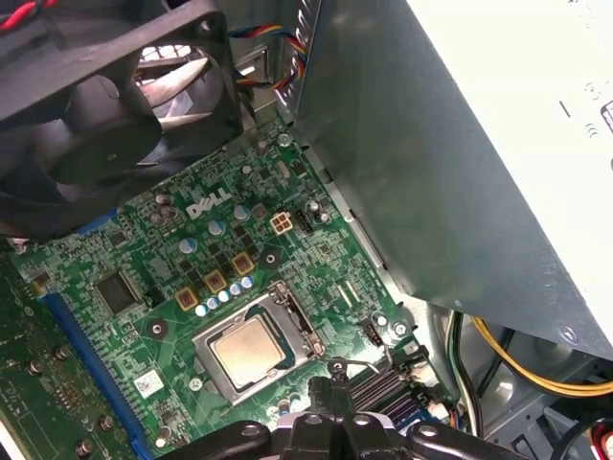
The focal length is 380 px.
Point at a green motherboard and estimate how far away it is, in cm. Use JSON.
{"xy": [173, 287], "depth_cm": 21.7}
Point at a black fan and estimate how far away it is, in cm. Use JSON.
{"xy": [92, 134], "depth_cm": 10.7}
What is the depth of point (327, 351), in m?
0.22
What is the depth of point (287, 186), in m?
0.23
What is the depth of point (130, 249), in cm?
21.5
